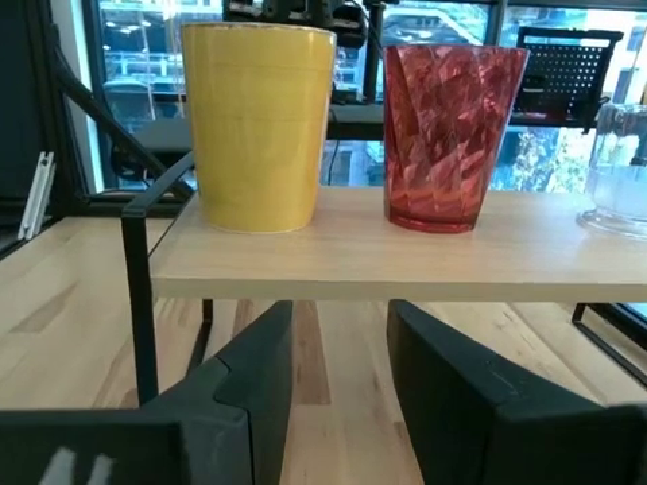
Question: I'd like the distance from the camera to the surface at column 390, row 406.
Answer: Somewhere near 35.0 cm.

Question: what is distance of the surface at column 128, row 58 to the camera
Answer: The depth is 353.9 cm.

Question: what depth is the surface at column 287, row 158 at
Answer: Close to 25.8 cm.

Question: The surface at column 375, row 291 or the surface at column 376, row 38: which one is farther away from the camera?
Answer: Looks like the surface at column 376, row 38.

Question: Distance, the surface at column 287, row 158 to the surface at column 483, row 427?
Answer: About 21.4 cm.

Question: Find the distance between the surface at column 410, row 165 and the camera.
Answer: Somewhere near 28.9 cm.

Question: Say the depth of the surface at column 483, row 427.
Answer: Somewhere near 6.3 cm.

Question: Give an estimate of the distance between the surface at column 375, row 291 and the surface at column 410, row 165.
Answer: About 10.5 cm, straight-line.

